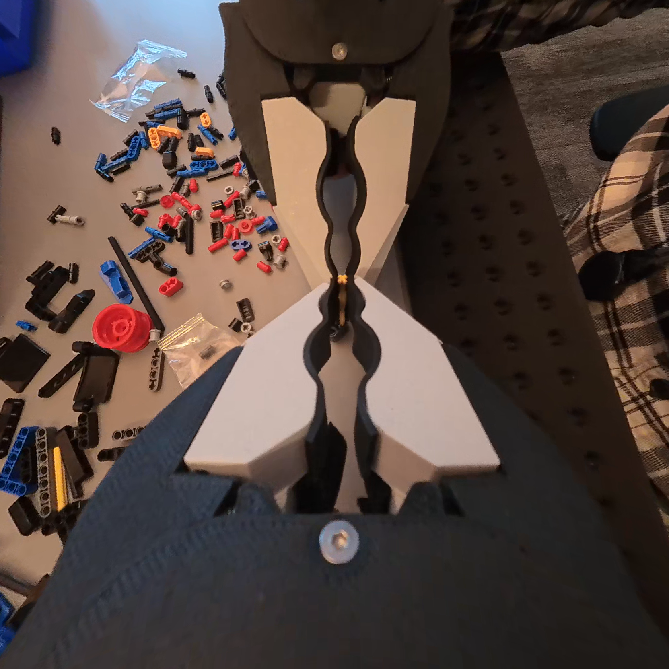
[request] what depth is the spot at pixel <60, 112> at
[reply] 30.2 cm
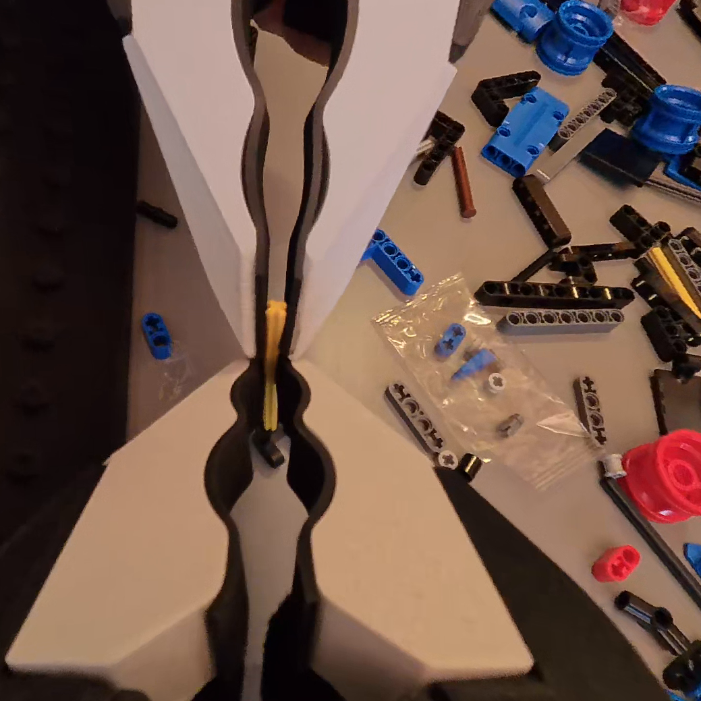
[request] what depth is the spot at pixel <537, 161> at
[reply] 29.6 cm
